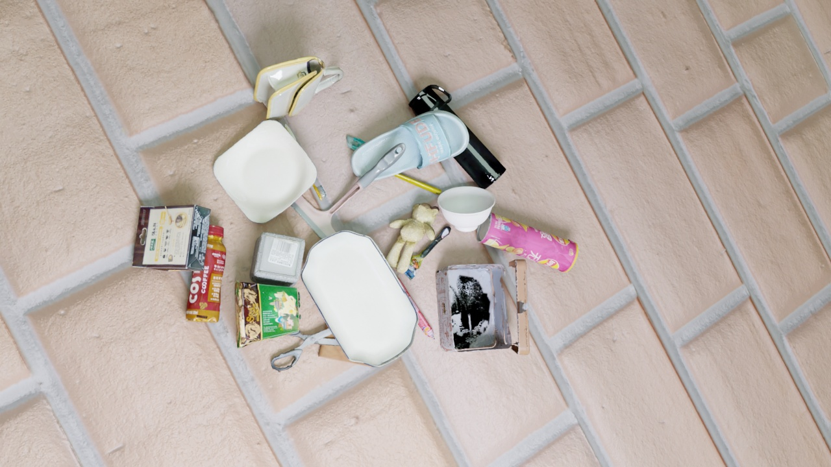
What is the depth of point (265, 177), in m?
1.116
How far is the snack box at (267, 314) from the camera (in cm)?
107.3
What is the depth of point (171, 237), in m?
1.032
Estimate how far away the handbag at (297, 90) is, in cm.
113.1
